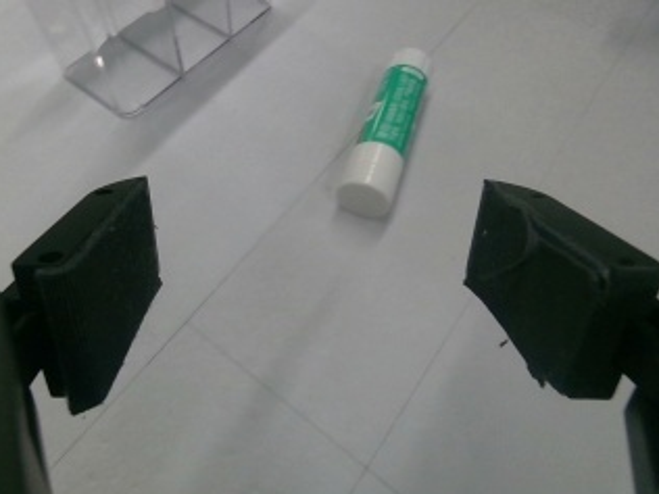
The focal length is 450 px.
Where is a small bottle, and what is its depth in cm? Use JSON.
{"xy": [374, 169], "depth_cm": 20.2}
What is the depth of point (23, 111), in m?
0.247
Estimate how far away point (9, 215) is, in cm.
21.7
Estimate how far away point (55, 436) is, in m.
0.171
